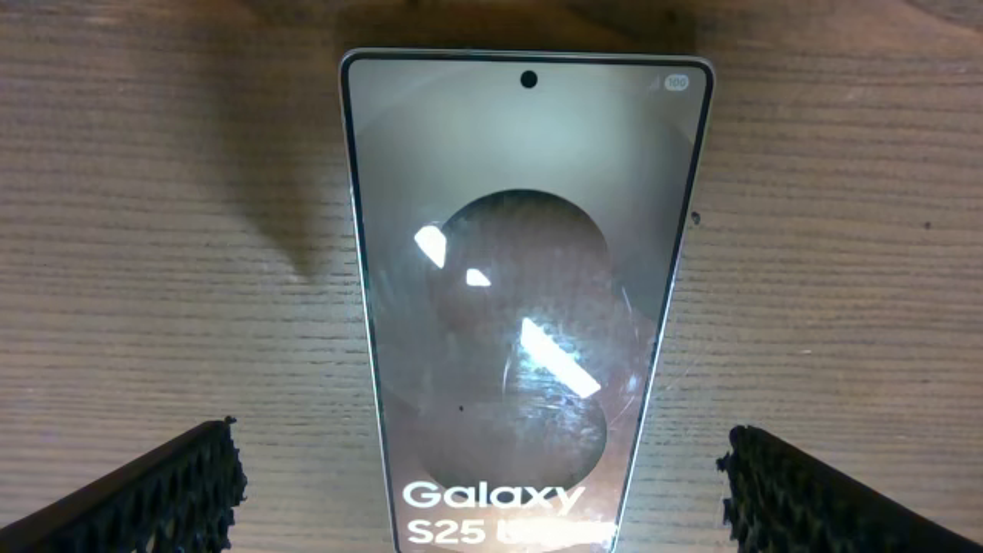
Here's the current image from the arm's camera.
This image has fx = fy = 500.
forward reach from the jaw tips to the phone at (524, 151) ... 3.9 cm
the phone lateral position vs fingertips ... right by 0.7 cm
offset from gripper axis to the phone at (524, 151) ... right by 0.7 cm, then up by 4.9 cm
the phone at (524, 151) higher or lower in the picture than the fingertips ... higher
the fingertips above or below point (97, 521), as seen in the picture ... above
